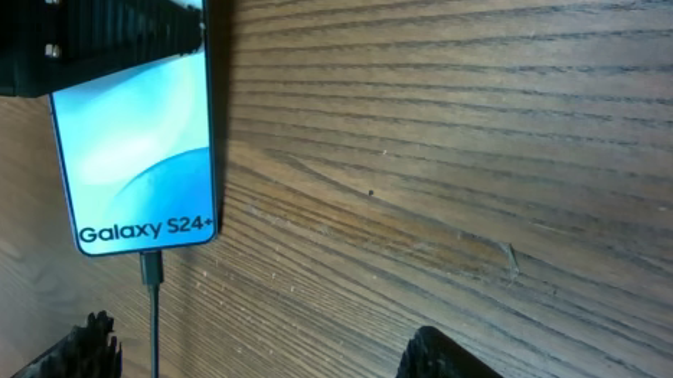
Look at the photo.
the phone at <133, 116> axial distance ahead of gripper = 14.9 cm
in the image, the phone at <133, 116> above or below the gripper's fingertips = above
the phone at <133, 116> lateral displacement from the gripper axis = 6.9 cm left
